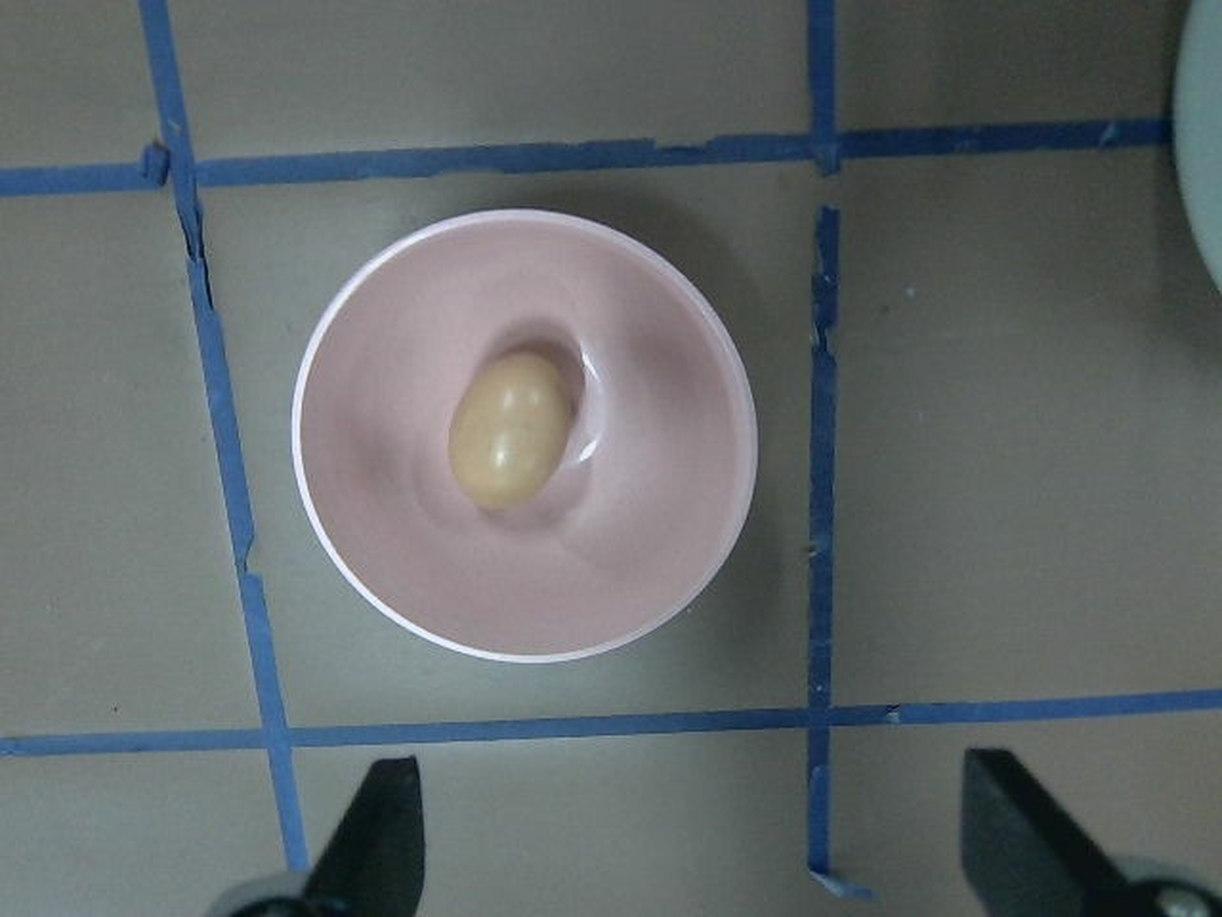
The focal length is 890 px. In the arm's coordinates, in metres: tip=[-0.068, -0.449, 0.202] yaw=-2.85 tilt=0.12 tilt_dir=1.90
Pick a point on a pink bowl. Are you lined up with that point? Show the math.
Pink bowl: pixel (569, 574)
Going straight down, the gripper lands at: (649, 503)
Offset right in the picture ≈ -0.031 m
Offset up in the picture ≈ -0.025 m
Picture right, in the arm's axes = (cos(yaw), sin(yaw)) = (cos(-2.85), sin(-2.85)) = (-0.958, -0.287)
Picture up, in the arm's axes = (-sin(yaw), cos(yaw)) = (0.287, -0.958)
Move = offset right × picture right + offset up × picture up = -0.031 × (-0.958, -0.287) + (-0.025) × (0.287, -0.958) = (0.023, 0.033) m
Target = tip + move = (-0.068, -0.449) + (0.023, 0.033) = (-0.045, -0.416) m
Length of the move = √(0.023² + 0.033²) = 0.040 m
Lined up (within 0.02 m)? 0.040 ≥ 0.02, so no
